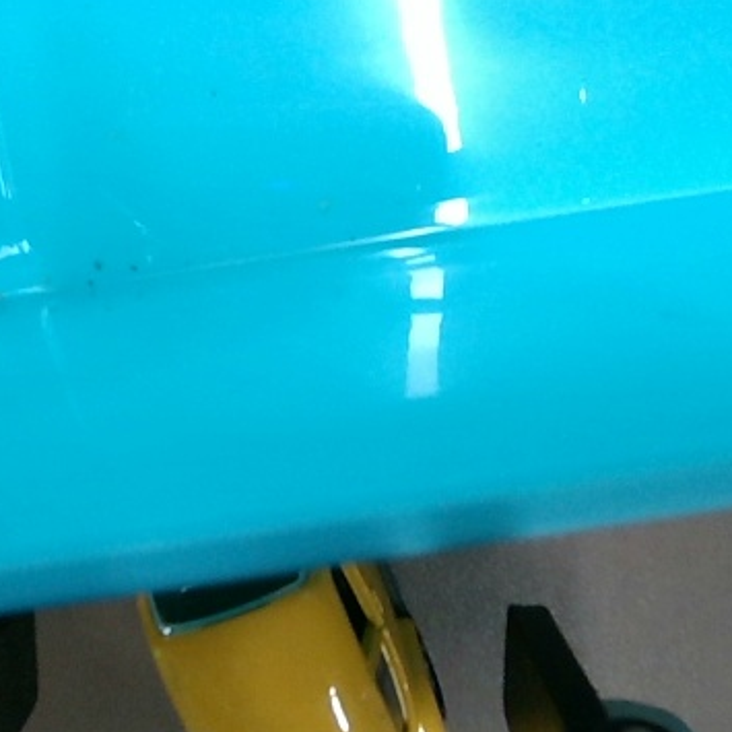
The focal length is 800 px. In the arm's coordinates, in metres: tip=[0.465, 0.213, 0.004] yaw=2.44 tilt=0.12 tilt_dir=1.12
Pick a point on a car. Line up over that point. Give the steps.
Car: at (300, 677)
Spot straight below the gripper: (271, 649)
Error right in the picture ≈ 0.006 m
Error up in the picture ≈ 0.009 m, ignoring height (the point only appears below the landing spot because of the viewpoint)
Picture right, in the arm's axes = (cos(yaw), sin(yaw)) = (cos(2.44), sin(2.44)) = (-0.764, 0.645)
Picture up, in the arm's axes = (-sin(yaw), cos(yaw)) = (-0.645, -0.764)
Move = error right · picture right + error up · picture up = 0.006 · (-0.764, 0.645) + 0.009 · (-0.645, -0.764) = (-0.010, -0.003) m
Goal = tip + move = (0.465, 0.213) + (-0.010, -0.003) = (0.455, 0.210) m
Length of the move = √((-0.010)² + (-0.003)²) = 0.010 m
Lined up before the move (within 0.02 m)? 0.010 < 0.02, so yes
